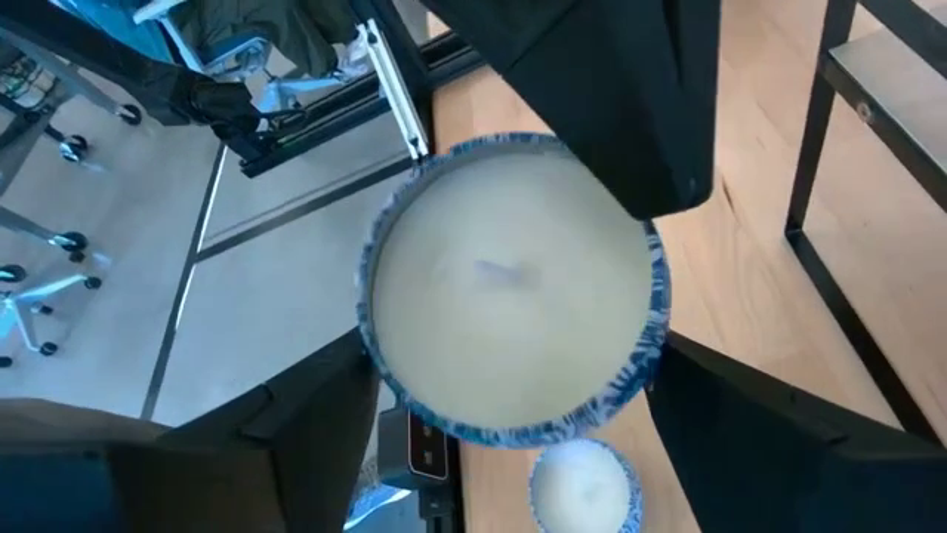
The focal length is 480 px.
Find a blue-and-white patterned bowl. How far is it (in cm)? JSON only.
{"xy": [511, 289], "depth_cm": 10.3}
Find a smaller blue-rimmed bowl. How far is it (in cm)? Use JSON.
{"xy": [585, 484], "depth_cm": 27.0}
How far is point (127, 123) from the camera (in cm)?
343.8
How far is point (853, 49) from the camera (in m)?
0.198
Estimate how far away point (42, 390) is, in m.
2.193
